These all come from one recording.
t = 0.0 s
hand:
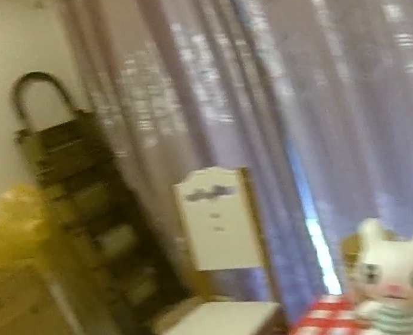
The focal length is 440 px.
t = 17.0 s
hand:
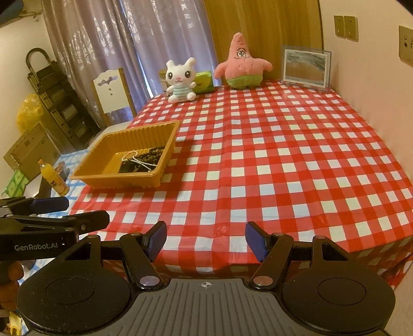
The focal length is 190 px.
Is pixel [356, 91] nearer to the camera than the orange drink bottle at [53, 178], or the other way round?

pixel [356, 91]

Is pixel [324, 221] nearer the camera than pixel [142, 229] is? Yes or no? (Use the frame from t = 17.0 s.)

yes

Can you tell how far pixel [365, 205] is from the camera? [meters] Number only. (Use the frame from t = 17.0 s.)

0.26

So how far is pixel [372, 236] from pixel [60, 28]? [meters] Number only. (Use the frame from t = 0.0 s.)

2.34

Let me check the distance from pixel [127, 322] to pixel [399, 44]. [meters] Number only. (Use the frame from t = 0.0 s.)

1.75

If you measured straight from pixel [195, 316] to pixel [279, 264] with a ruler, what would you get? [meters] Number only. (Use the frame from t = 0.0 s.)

0.42

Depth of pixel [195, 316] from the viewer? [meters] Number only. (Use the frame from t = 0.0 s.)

1.68

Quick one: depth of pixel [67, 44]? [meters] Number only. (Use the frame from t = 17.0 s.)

1.31

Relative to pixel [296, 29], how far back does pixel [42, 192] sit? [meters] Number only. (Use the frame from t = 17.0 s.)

0.33

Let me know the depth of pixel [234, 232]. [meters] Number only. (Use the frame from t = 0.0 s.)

1.63

